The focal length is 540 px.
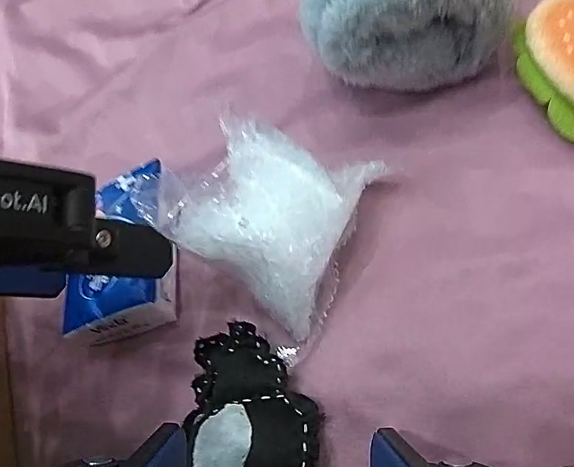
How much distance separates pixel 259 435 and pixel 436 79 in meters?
0.146

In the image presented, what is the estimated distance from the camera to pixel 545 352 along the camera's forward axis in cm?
15.2

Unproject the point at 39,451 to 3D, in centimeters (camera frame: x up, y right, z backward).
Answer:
(-9.6, -11.3, -21.4)

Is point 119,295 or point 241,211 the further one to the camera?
point 119,295

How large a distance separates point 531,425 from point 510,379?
16 millimetres

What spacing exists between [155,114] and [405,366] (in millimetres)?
187

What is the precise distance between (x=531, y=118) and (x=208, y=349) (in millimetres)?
145

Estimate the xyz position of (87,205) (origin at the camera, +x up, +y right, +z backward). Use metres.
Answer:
(0.007, -0.047, -0.122)

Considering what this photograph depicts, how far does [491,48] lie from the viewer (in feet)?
0.623

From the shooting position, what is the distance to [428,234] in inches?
7.25

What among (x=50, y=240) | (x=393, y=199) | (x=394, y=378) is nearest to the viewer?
(x=50, y=240)

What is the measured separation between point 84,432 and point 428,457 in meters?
0.142

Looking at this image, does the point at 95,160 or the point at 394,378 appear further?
the point at 95,160

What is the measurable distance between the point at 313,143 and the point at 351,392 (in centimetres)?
10.5

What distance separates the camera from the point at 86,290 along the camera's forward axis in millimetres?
209

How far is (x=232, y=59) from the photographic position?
0.900ft

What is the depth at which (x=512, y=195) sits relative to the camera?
179mm

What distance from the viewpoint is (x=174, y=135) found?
10.45 inches

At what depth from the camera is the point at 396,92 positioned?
220mm

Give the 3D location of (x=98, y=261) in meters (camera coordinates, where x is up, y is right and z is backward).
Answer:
(-0.007, -0.053, -0.148)

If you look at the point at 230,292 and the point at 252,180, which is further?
the point at 230,292

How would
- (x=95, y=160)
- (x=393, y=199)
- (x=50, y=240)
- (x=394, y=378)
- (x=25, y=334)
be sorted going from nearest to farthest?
1. (x=50, y=240)
2. (x=394, y=378)
3. (x=393, y=199)
4. (x=25, y=334)
5. (x=95, y=160)

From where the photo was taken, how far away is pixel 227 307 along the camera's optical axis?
20.4 cm
